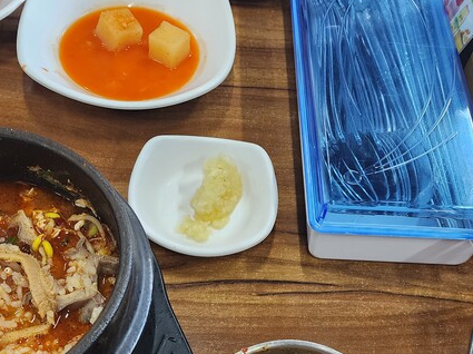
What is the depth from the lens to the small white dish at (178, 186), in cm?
41.6
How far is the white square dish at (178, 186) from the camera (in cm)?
41.6
